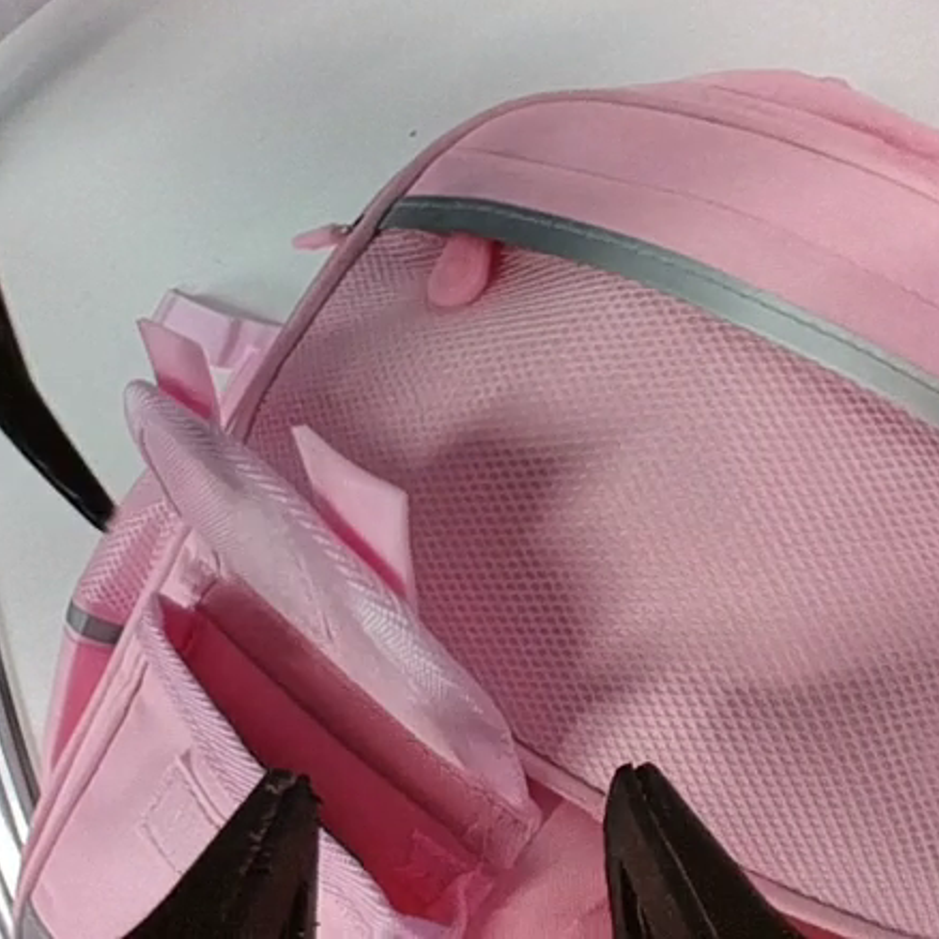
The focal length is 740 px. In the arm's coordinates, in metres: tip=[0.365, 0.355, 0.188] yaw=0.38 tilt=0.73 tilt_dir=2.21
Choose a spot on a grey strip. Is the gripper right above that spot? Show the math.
Grey strip: at (728, 298)
Going straight down, the gripper lands at: (525, 747)
Offset right in the image: about 0.043 m
Offset up in the image: about 0.085 m
Image right, in the arm's axes = (cos(yaw), sin(yaw)) = (cos(0.38), sin(0.38)) = (0.929, 0.371)
Image up, in the arm's axes = (-sin(yaw), cos(yaw)) = (-0.371, 0.929)
Move = offset right * image right + offset up * image up = 0.043 * (0.929, 0.371) + 0.085 * (-0.371, 0.929) = (0.008, 0.095) m
Target = tip + move = (0.365, 0.355) + (0.008, 0.095) = (0.373, 0.450) m
Length of the move = sqrt(0.008^2 + 0.095^2) = 0.095 m
Lined up (within 0.02 m)? 0.095 >= 0.02, so no
